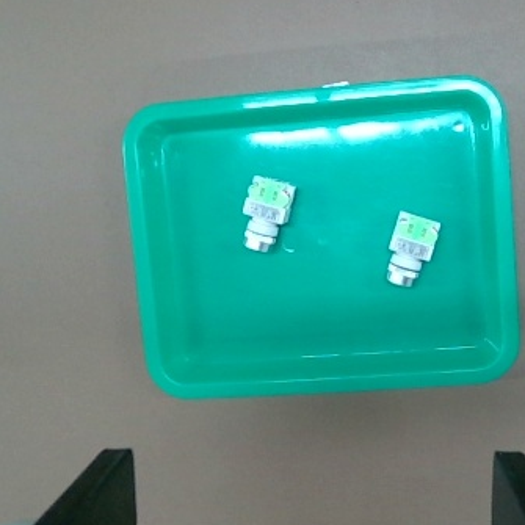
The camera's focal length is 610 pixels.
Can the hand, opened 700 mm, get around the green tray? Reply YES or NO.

YES

